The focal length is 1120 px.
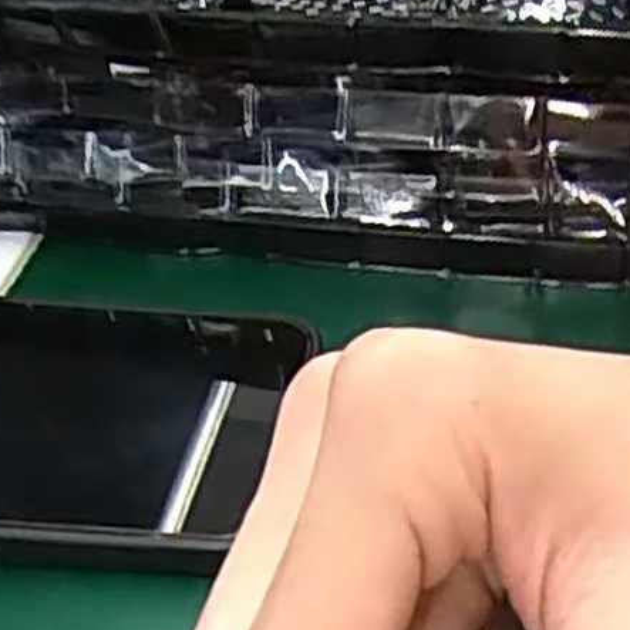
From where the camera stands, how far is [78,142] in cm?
32.9

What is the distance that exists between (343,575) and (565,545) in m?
0.033

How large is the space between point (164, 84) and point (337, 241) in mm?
62

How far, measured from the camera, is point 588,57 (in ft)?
0.879

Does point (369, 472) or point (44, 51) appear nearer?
point (369, 472)

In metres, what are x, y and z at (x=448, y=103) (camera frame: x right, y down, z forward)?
(0.034, -0.053, 0.286)

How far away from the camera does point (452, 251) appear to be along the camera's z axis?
31.4cm

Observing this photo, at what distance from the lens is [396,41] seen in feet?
0.925

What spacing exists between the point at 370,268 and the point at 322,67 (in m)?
0.060

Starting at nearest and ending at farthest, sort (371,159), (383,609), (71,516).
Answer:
(383,609) → (71,516) → (371,159)

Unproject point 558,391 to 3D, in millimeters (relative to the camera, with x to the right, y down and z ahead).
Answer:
(36, 11, 162)

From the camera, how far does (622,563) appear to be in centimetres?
15.4

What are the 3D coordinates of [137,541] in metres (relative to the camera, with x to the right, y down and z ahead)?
(-0.036, 0.047, 0.236)

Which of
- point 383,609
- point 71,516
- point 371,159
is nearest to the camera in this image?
point 383,609

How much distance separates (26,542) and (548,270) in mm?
154

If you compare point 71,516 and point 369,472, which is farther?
point 71,516

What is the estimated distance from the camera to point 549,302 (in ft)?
1.015

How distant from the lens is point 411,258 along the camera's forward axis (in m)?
0.318

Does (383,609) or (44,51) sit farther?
(44,51)

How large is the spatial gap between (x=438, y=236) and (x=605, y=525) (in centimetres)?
16.5

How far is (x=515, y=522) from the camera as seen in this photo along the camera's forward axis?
15.6cm

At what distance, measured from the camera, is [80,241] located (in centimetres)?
34.3
